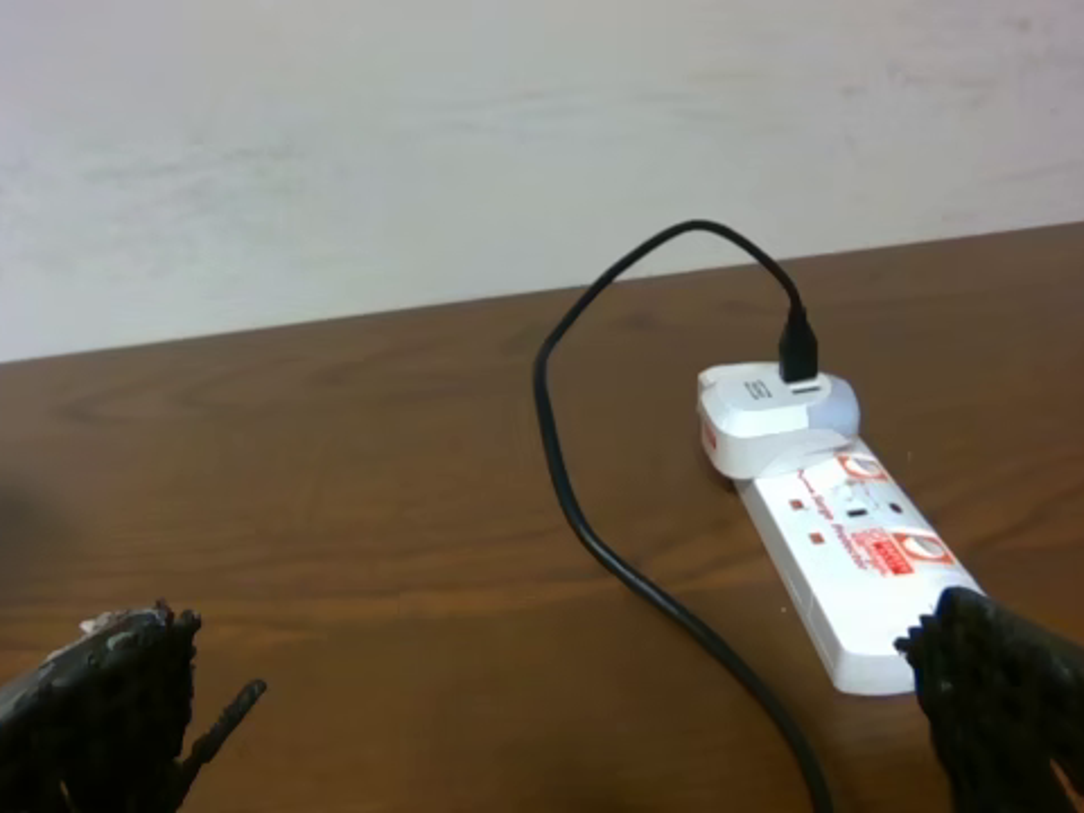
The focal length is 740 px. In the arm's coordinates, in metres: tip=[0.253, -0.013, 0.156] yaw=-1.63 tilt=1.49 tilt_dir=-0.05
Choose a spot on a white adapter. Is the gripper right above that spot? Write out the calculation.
White adapter: pixel (868, 565)
Where the gripper would land: below the picture
Error right in the picture ≈ 0.113 m
Error up in the picture ≈ 0.156 m
Picture right, in the arm's axes = (cos(yaw), sin(yaw)) = (cos(-1.63), sin(-1.63)) = (-0.059, -0.998)
Picture up, in the arm's axes = (-sin(yaw), cos(yaw)) = (0.998, -0.059)
Move = error right * picture right + error up * picture up = 0.113 * (-0.059, -0.998) + 0.156 * (0.998, -0.059) = (0.149, -0.122) m
New position = tip + move = (0.253, -0.013) + (0.149, -0.122) = (0.402, -0.135) m
Length of the move = sqrt(0.149^2 + (-0.122)^2) = 0.193 m
Lined up (within 0.02 m)? 0.193 >= 0.02, so no
